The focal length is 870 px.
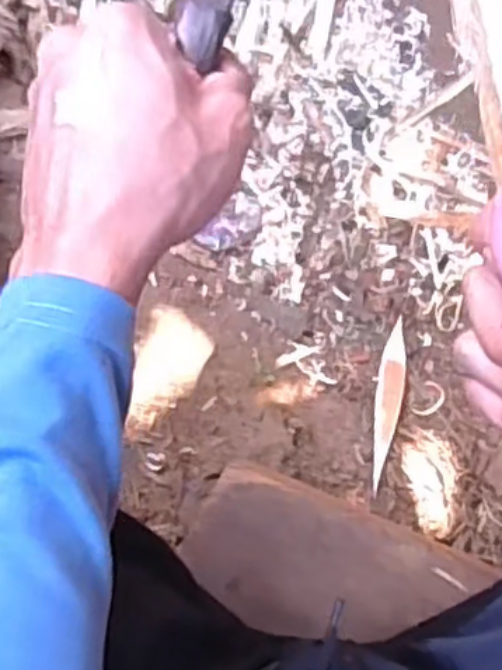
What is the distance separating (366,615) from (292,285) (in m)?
0.33

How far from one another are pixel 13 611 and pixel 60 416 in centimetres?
6.8

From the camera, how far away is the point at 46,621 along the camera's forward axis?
0.31m

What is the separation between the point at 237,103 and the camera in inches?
14.14

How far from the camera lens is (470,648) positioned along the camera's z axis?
1.477 ft

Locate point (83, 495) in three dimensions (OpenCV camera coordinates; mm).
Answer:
(-59, 59, 324)

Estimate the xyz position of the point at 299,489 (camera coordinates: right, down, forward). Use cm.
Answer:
(3.7, 11.6, 64.4)

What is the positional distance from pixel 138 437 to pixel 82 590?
42.6 cm

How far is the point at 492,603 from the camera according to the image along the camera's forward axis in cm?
48.9

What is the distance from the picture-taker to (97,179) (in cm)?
33.5

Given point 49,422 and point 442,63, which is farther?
point 442,63

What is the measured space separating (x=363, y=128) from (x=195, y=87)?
0.49 m

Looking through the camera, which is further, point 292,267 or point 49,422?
point 292,267

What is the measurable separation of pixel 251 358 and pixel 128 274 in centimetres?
46.5

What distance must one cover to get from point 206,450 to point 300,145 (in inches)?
11.85

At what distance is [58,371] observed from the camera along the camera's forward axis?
1.037ft

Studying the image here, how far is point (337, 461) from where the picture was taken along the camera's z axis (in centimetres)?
78.0

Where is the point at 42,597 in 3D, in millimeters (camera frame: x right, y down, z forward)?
(-71, 92, 312)

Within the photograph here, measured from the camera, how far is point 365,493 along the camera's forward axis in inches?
30.62

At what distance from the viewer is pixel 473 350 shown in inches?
13.47
